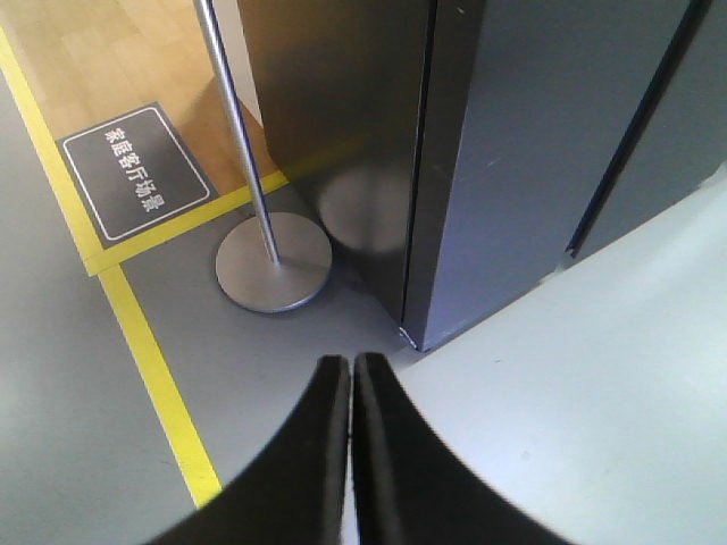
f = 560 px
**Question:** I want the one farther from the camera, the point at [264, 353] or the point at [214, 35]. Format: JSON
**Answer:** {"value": "point at [264, 353]"}

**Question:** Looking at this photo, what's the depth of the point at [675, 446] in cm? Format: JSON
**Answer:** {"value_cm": 103.7}

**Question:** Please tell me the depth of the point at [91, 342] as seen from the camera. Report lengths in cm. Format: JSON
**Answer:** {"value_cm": 123.8}

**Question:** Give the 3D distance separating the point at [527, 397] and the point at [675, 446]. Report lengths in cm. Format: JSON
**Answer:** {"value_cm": 26.8}

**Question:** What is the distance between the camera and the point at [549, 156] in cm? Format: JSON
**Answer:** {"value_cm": 81.0}

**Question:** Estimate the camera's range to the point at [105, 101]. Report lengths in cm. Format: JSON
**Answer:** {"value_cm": 168.4}

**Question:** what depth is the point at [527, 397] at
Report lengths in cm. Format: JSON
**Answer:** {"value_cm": 110.2}

